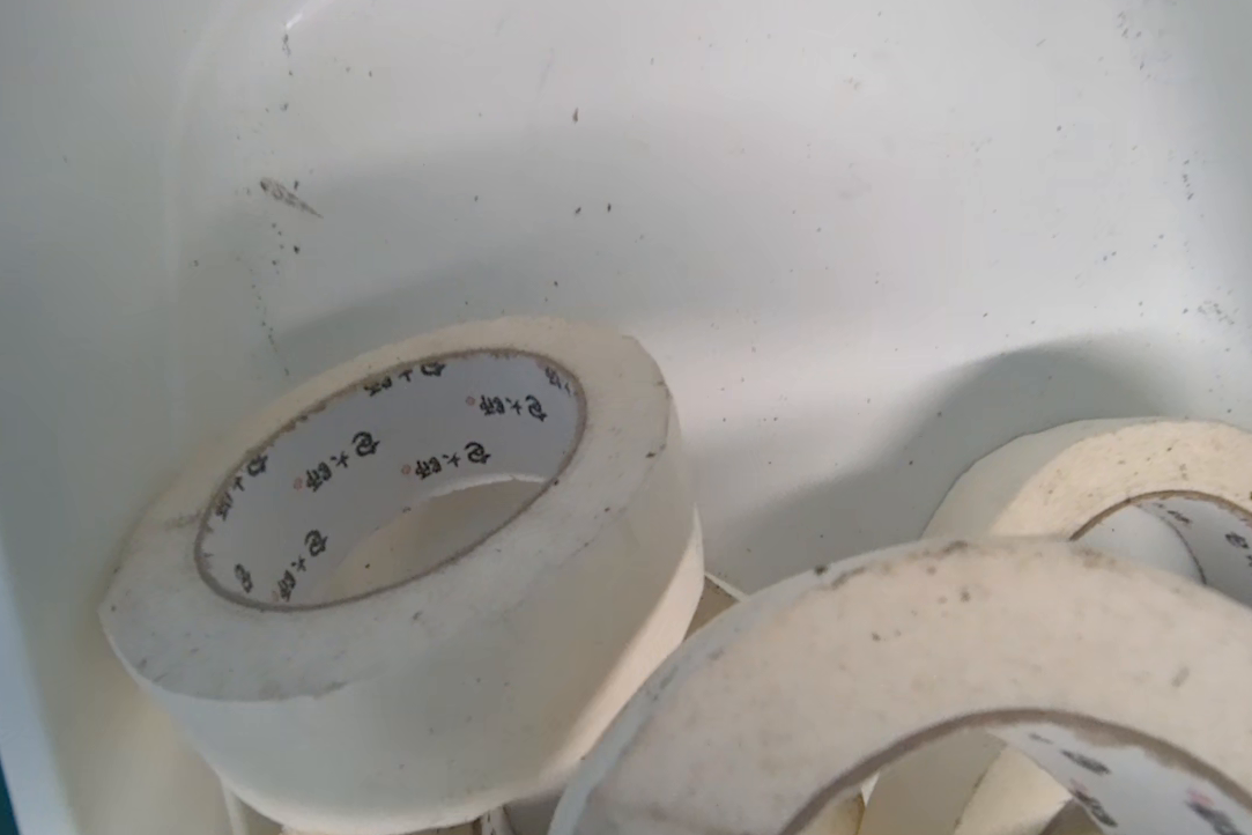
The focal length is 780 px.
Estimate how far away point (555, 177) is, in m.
0.220
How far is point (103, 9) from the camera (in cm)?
17.0
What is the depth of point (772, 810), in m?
0.075
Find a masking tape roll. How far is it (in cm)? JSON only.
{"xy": [330, 689], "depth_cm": 12.1}
